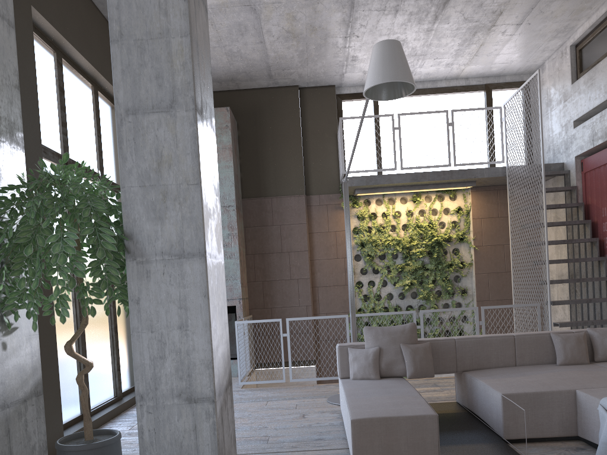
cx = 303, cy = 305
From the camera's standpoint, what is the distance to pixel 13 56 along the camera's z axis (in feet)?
9.96

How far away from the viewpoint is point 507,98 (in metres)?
9.61

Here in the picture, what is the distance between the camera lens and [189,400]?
103 inches

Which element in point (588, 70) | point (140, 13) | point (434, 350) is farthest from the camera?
point (588, 70)

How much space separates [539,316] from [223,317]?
19.6 ft

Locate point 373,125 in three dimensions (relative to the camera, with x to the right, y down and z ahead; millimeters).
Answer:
(1309, -3355, 9688)

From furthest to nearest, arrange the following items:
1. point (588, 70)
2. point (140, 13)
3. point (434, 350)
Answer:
point (588, 70)
point (434, 350)
point (140, 13)

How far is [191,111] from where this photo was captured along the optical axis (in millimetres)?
2561

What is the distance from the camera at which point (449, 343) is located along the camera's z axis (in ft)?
18.0

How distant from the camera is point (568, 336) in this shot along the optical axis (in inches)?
211

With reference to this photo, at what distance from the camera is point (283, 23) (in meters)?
7.23

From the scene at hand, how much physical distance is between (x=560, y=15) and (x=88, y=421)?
27.1 feet

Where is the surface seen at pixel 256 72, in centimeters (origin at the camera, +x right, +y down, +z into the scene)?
(-79, -395, 879)

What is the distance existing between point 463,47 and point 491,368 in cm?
561

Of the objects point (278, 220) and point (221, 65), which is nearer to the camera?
point (221, 65)

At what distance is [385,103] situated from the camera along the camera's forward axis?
9.67 metres

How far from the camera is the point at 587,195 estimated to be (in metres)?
8.17

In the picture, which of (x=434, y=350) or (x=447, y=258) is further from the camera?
(x=447, y=258)

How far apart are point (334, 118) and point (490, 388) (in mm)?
6565

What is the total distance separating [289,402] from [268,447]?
187 cm

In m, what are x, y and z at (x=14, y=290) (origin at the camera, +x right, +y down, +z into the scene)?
(-1.52, -0.08, 2.73)

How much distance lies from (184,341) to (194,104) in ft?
3.85

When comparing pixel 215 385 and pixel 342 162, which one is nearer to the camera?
pixel 215 385
